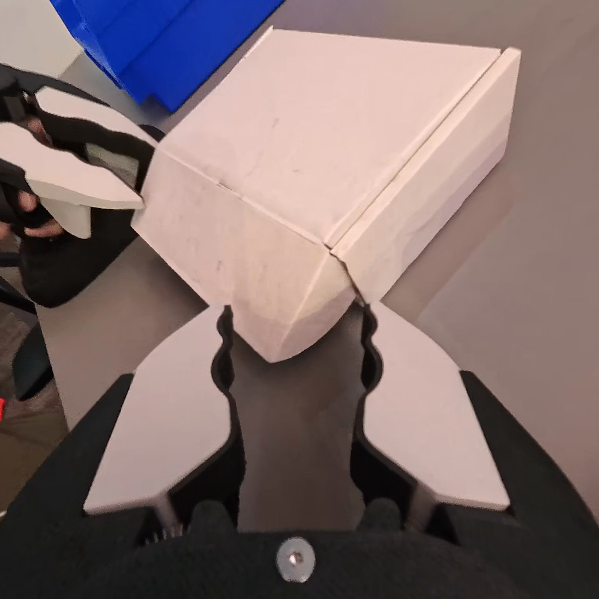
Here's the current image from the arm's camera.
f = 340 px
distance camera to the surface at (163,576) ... 45 millimeters
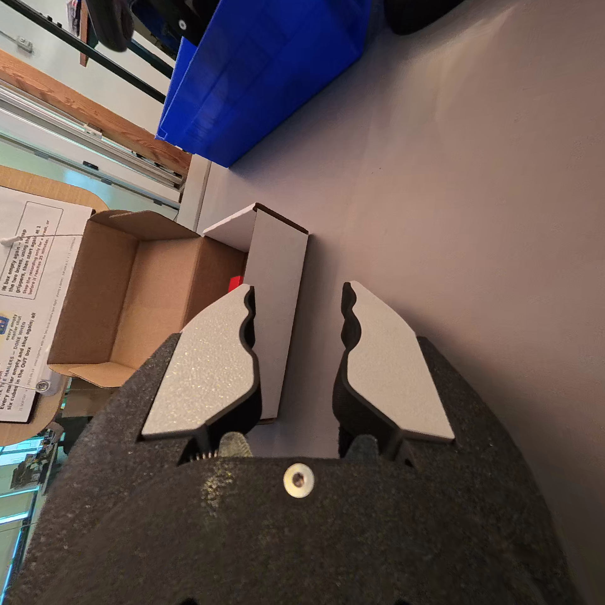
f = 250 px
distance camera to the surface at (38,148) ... 2968 millimeters
